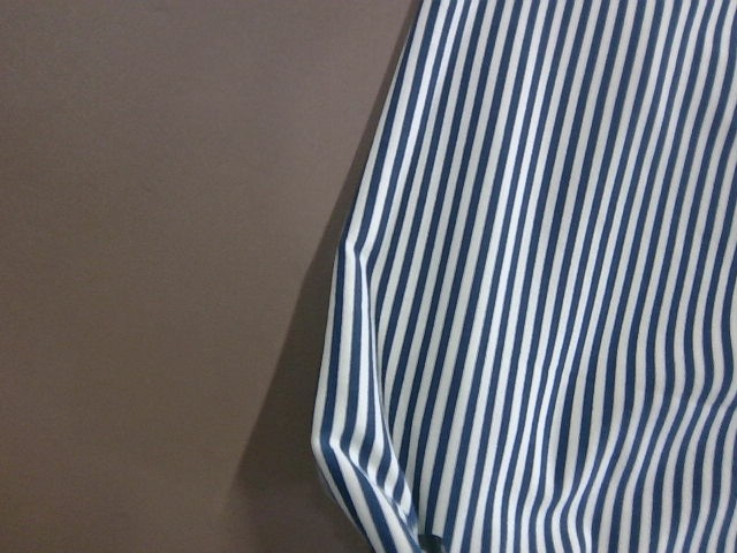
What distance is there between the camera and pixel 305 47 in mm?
194

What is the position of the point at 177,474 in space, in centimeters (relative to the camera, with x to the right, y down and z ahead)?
(-6.5, 6.6, 18.3)

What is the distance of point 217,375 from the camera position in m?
0.18

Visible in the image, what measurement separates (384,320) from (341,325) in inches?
0.62

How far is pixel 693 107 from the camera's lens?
0.20 m

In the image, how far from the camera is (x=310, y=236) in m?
0.19

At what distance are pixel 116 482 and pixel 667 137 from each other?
233 mm

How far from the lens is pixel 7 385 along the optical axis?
0.18 meters

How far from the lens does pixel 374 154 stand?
0.629ft

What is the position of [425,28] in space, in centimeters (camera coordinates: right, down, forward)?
(2.1, -9.2, 19.5)

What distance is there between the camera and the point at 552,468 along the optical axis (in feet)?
0.62

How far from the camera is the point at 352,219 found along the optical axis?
0.19 metres

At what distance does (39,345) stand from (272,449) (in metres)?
0.09

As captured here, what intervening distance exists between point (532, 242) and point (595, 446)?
0.250 ft

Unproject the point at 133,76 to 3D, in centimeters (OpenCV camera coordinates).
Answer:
(-8.5, -7.3, 19.2)

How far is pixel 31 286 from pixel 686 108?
0.25m

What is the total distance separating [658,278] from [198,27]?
19.2 cm

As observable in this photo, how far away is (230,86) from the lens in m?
0.19
